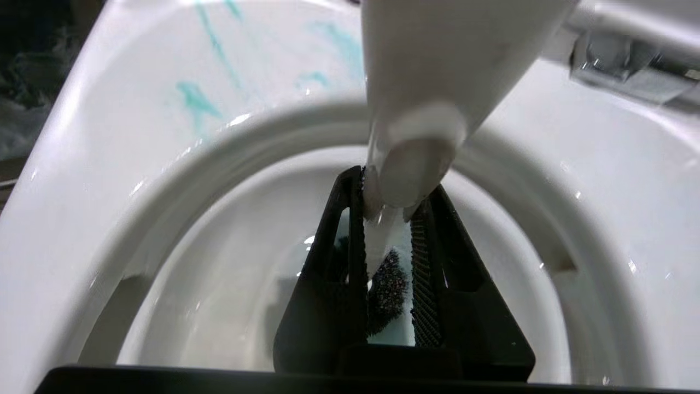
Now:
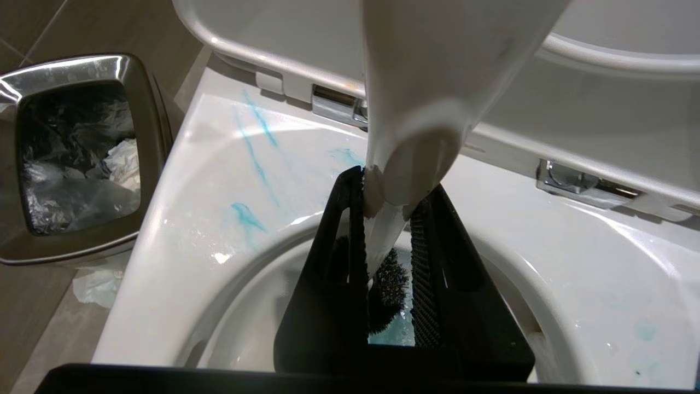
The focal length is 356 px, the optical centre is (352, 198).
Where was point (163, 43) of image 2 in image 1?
out of view
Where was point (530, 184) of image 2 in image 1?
[563, 76]
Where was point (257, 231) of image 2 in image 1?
[210, 118]
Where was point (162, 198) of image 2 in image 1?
[82, 73]
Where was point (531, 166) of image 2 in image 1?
[565, 42]
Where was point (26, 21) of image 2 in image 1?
out of view
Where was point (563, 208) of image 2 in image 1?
[603, 101]
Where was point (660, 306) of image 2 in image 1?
out of view
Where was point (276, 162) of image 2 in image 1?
[237, 34]
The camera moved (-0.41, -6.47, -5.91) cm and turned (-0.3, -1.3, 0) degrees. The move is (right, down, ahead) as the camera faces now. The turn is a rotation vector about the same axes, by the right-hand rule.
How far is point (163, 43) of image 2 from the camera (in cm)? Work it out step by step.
Same point in image 1: out of view, so can't triangulate
Depth ≈ 63.1 cm
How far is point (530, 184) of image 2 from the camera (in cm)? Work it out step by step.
Same point in image 1: (563, 76)
Lens distortion: small
Corrected for the turn = (563, 76) rotated by (0.3, 1.3, 0) degrees = (574, 72)
Parallax in y = 72 - 184 = -112 px
Pixels from centre = 72 - 198 = -126 px
Depth = (focal length * move down - pixels from centre * move ahead) / parallax = (356 * (-6.47) - (-126) * (-5.91)) / (-112) = (-2303.32 - 744.66) / (-112) = -3047.98 / (-112) = 27.2 cm
